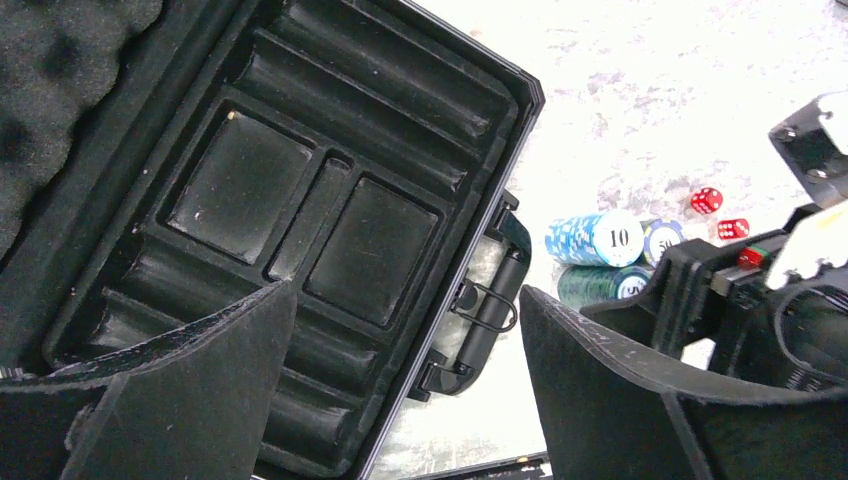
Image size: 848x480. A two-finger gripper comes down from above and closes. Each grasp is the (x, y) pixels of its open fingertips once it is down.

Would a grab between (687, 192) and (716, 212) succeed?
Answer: Yes

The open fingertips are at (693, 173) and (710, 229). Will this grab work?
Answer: Yes

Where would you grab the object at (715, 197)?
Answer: [[686, 189], [716, 213]]

